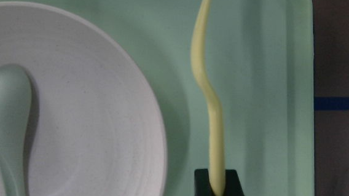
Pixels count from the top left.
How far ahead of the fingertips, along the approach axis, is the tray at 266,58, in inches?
2.0 in.
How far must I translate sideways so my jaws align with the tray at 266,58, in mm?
40 mm right, roughly.
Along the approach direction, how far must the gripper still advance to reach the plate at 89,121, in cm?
4.1 cm more.
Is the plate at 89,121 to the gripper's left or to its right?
Left.
